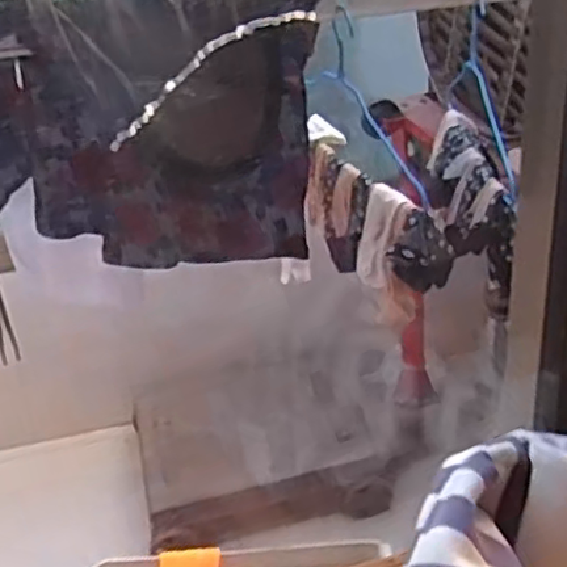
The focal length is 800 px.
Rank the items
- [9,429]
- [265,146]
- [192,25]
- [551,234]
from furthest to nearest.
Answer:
[9,429] → [192,25] → [265,146] → [551,234]

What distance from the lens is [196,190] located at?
2.071 ft

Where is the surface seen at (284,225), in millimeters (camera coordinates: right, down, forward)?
(1, -49, 669)

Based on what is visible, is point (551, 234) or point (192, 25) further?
point (192, 25)

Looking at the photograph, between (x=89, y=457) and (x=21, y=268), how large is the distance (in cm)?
93.7

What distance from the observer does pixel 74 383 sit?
256.4 cm

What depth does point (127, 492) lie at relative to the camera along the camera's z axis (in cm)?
257.6

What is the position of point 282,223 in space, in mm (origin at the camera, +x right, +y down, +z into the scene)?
(0, -50, 667)

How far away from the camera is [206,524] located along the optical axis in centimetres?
219.9

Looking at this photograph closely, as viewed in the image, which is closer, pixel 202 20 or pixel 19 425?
pixel 202 20

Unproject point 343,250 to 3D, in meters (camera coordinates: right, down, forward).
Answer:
(0.085, -0.049, 1.137)

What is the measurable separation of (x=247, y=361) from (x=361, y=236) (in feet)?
4.454

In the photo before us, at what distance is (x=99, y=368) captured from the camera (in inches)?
101.26

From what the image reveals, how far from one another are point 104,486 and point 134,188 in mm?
2110

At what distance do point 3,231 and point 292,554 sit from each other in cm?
111.2

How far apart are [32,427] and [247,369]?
0.692m

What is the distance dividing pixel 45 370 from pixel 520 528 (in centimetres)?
237.1

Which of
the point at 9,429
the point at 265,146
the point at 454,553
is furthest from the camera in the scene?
the point at 9,429

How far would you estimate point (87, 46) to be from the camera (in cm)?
88.9

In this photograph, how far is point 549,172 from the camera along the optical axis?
0.311m

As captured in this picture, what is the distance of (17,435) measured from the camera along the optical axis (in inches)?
99.46

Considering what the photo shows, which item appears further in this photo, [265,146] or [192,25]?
[192,25]

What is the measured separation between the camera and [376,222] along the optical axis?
3.393 feet
